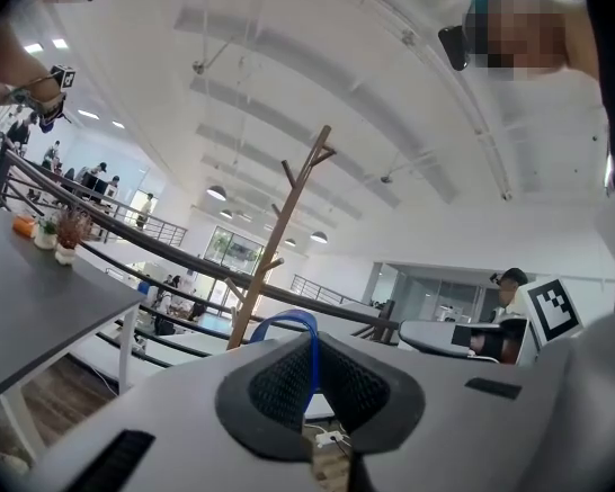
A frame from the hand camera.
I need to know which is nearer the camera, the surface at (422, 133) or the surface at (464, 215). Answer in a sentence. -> Between the surface at (422, 133) and the surface at (464, 215), the one closer to the camera is the surface at (422, 133).
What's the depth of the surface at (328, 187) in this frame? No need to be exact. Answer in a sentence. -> In camera coordinates, the surface at (328, 187) has a depth of 4.6 m.
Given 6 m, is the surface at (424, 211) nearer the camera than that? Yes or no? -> yes
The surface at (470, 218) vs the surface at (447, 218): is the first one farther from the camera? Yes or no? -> no
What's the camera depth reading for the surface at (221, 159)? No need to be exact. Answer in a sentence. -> The distance from the camera to the surface at (221, 159) is 4.6 m.
